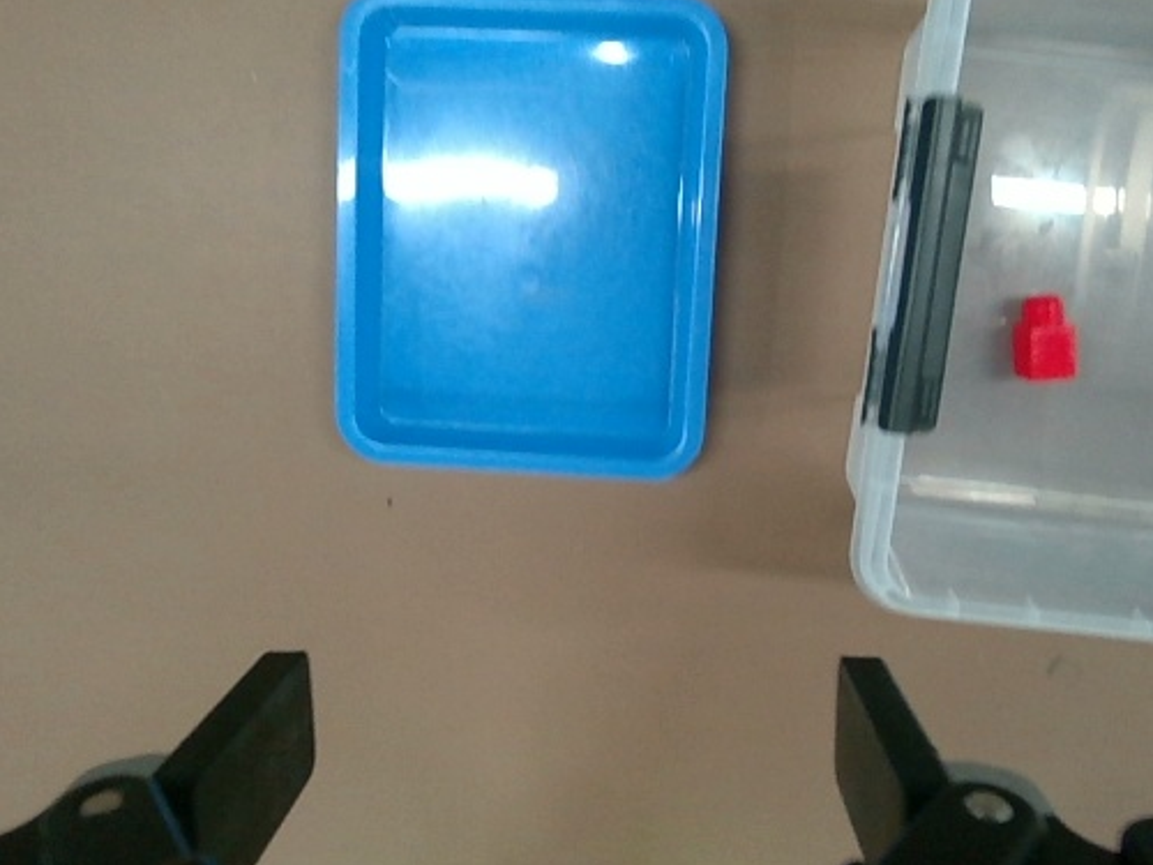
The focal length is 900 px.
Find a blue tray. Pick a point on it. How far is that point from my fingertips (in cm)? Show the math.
Where the fingertips would meet: at (573, 710), depth ≈ 16.4 cm
Blue tray: at (526, 153), depth ≈ 63.5 cm
Forward = object depth - fingertip depth = 63.5 - 16.4 = 47.1 cm
Right of the fingertips ≈ -6.3 cm
Down from the fingertips ≈ -21.8 cm
Straight-line distance = √(forward² + right² + down²) = √(47.1² + (-6.3)² + (-21.8)²) = 52.3 cm
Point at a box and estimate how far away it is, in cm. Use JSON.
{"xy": [1108, 51], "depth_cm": 61.0}
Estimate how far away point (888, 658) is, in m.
0.675
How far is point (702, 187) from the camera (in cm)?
60.8
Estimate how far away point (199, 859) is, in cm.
9.0
